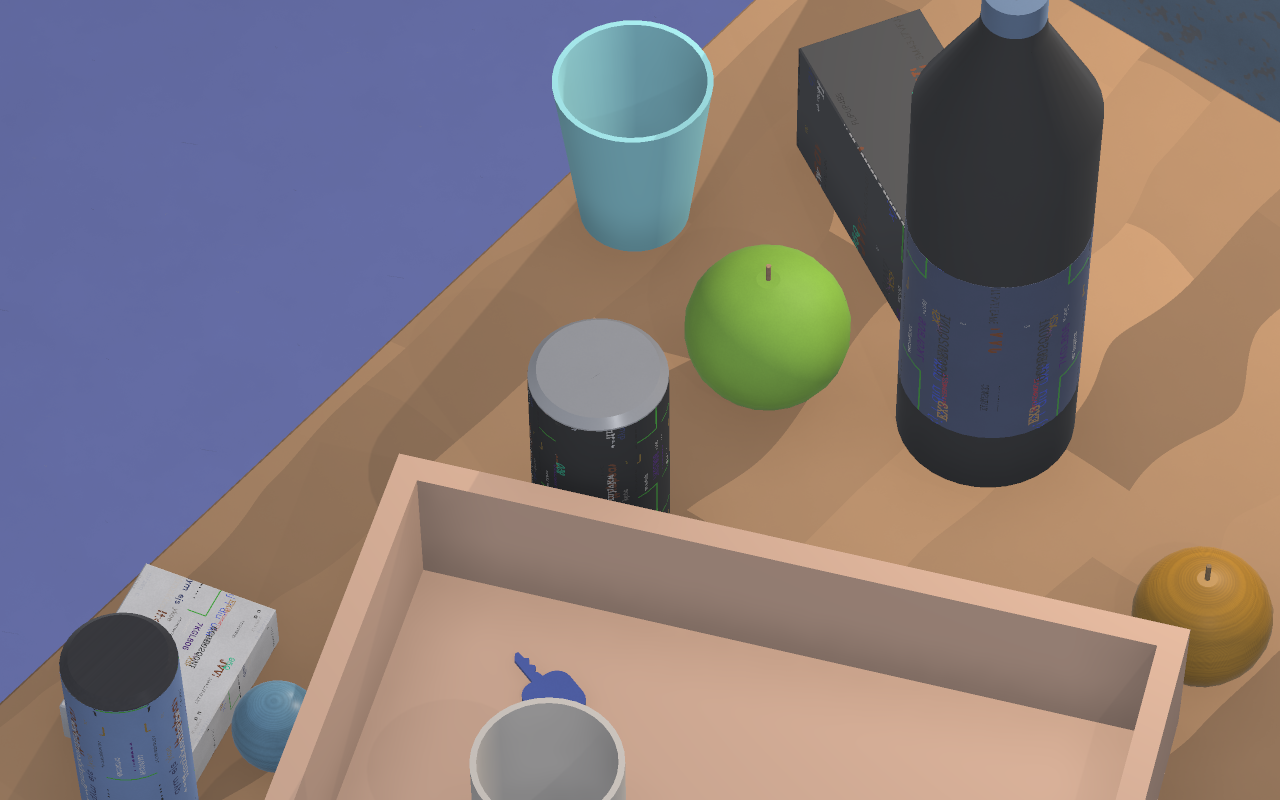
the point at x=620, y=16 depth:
13.0 ft
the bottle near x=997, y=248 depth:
7.8 ft
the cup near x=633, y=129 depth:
8.6 ft
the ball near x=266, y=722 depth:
7.8 ft
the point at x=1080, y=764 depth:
7.9 ft
